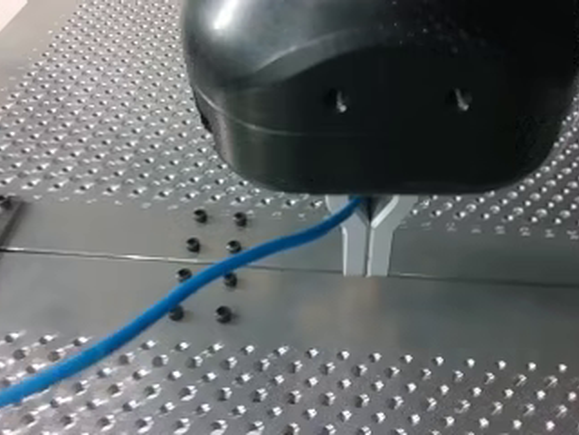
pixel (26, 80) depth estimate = 55 centimetres
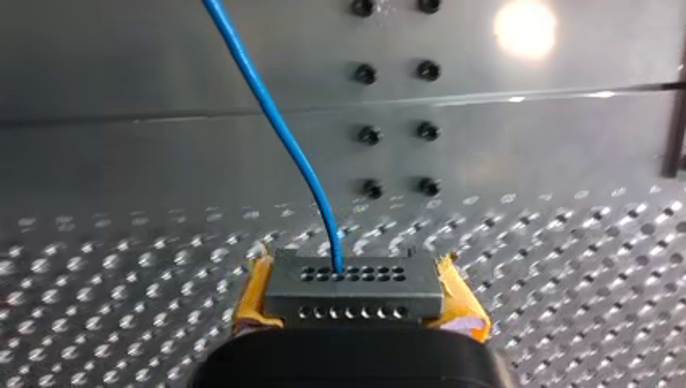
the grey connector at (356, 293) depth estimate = 12 centimetres
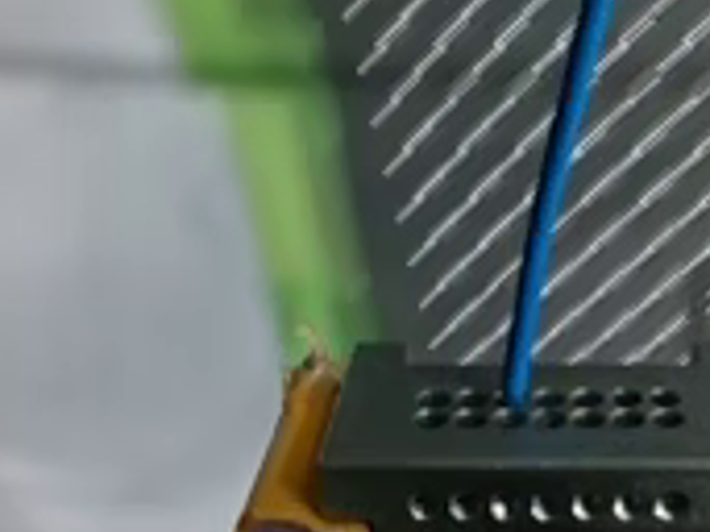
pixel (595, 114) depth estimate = 39 centimetres
